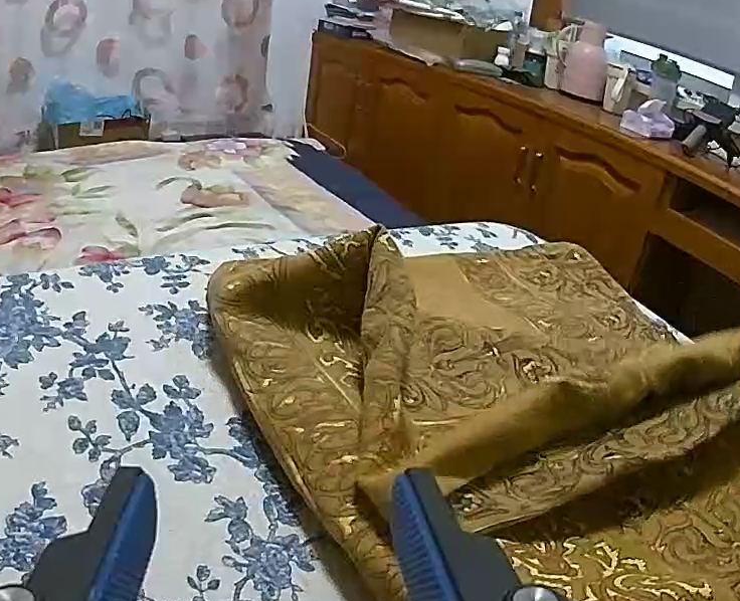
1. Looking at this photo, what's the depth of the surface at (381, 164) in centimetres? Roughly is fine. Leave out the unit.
210
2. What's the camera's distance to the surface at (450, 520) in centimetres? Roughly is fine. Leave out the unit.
10
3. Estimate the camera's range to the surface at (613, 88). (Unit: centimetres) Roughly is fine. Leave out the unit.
159
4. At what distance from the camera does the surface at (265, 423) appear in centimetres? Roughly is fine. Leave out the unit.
26
